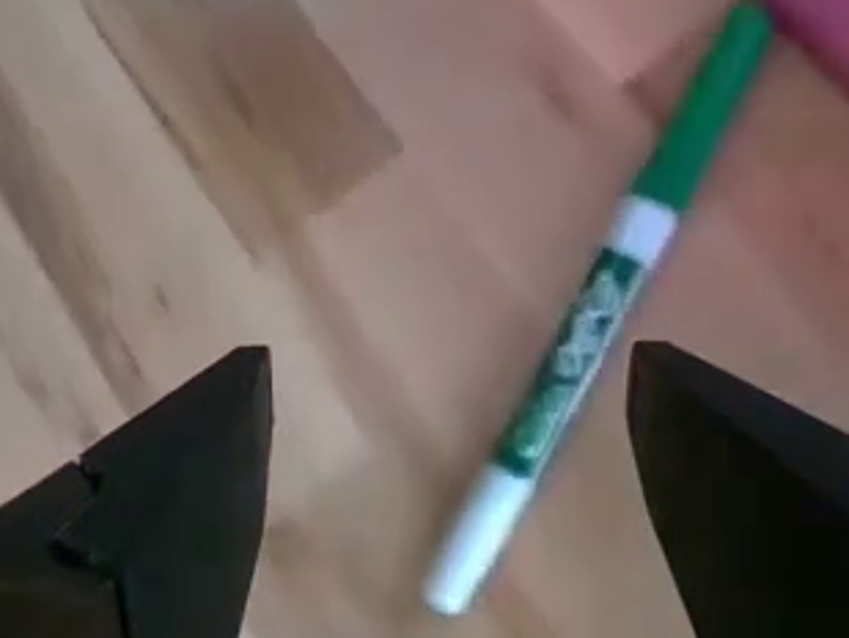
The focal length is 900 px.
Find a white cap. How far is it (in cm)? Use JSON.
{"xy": [504, 490], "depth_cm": 17.4}
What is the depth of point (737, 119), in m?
0.18
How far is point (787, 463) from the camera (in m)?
0.07
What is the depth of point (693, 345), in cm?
17.7
